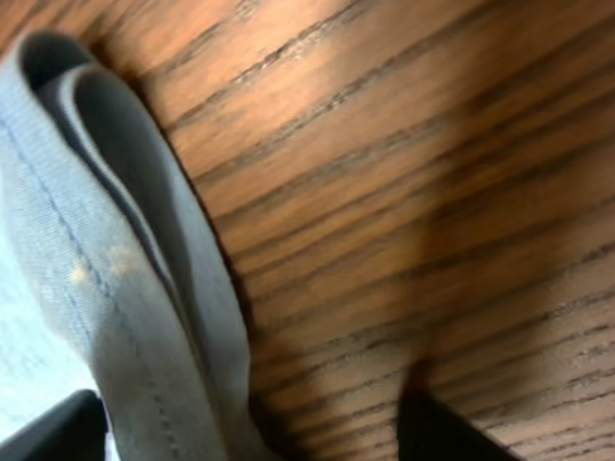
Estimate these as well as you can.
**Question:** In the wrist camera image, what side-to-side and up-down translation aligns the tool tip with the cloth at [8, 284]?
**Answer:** Left: 2.1 inches, then up: 0.7 inches.

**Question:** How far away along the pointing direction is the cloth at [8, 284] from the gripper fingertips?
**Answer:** 0.7 inches.

